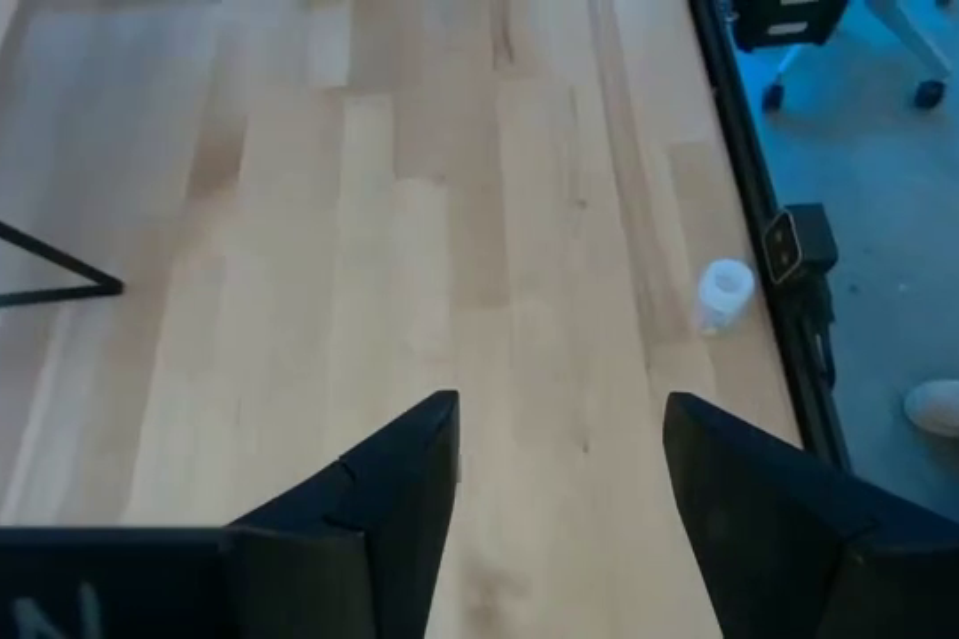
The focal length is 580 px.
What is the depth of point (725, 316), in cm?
38.0
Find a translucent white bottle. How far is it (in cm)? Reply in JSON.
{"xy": [725, 293], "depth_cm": 36.9}
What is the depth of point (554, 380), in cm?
41.8
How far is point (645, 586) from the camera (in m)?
0.361
